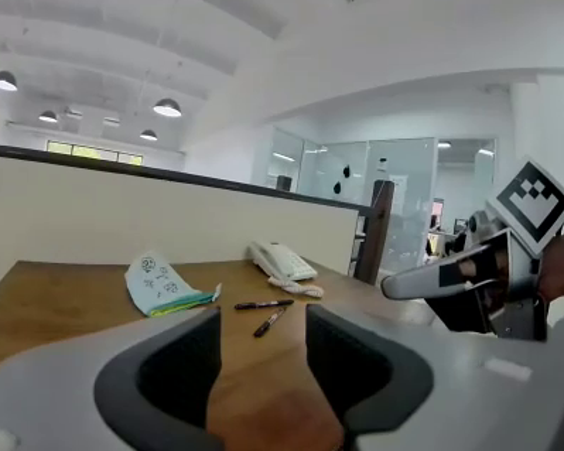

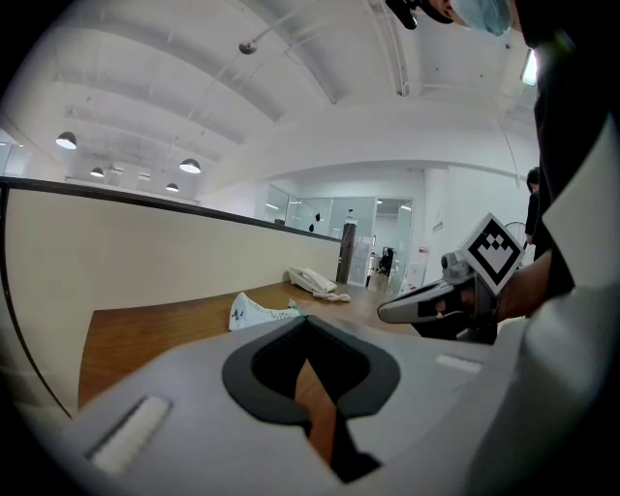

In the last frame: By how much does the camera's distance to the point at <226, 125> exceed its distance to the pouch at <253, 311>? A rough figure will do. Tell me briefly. The point at <226, 125> is 2.5 m farther back.
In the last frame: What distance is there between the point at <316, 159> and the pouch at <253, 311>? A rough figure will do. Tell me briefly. Somewhere around 2.6 m.
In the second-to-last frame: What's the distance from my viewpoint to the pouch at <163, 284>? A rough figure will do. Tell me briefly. Around 0.4 m.
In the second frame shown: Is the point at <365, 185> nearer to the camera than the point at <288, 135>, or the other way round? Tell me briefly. Looks like the point at <288, 135>.
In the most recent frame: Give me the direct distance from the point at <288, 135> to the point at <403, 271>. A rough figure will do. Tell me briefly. 4.0 m or so.
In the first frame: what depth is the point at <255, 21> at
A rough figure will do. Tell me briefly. I'd say 2.5 m.
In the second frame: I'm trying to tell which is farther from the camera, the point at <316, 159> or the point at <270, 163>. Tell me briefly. I'd go with the point at <270, 163>.
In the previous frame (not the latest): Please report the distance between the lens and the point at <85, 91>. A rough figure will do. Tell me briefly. 3.2 m or so.
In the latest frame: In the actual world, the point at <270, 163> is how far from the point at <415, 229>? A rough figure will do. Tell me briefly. ~3.6 m
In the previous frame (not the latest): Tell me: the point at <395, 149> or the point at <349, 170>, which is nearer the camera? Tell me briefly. That's the point at <395, 149>.
